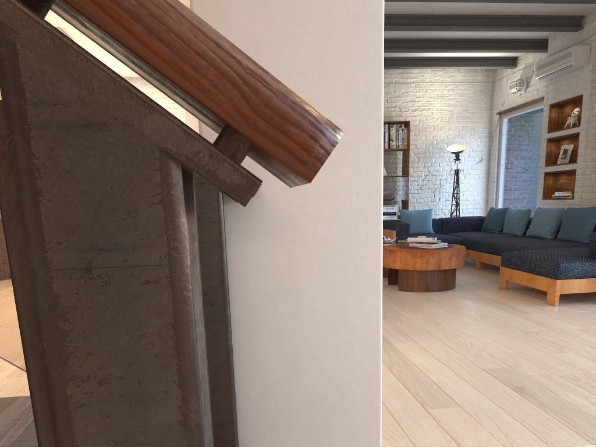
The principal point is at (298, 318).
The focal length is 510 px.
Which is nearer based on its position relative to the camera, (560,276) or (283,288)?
(283,288)

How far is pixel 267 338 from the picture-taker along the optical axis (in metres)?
1.33

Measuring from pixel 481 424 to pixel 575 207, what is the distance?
5.32m

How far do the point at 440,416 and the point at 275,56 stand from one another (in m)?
1.74

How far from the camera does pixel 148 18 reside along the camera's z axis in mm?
251

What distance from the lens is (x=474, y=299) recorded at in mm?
4951

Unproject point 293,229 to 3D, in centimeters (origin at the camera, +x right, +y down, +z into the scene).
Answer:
(-1, -22, 128)

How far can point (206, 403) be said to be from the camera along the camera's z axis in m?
0.36

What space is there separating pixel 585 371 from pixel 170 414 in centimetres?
311

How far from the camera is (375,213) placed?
1.29 m

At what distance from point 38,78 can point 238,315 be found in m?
1.05

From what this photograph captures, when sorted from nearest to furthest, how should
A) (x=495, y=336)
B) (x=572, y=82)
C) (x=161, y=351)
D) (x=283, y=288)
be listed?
(x=161, y=351) < (x=283, y=288) < (x=495, y=336) < (x=572, y=82)

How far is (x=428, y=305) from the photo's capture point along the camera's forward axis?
15.6 ft

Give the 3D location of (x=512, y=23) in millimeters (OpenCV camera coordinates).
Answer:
(2555, -3508, 6044)

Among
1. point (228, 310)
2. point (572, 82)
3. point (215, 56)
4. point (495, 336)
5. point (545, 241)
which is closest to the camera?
point (215, 56)

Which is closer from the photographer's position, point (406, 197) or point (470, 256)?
point (470, 256)

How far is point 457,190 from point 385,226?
1.92m

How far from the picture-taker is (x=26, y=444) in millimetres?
341

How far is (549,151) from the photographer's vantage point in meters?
6.97

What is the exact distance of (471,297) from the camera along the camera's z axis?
5.06 m

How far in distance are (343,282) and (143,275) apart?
106cm

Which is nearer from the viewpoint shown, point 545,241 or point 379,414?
point 379,414

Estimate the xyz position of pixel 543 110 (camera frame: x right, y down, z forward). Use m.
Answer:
(3.38, -2.86, 6.98)
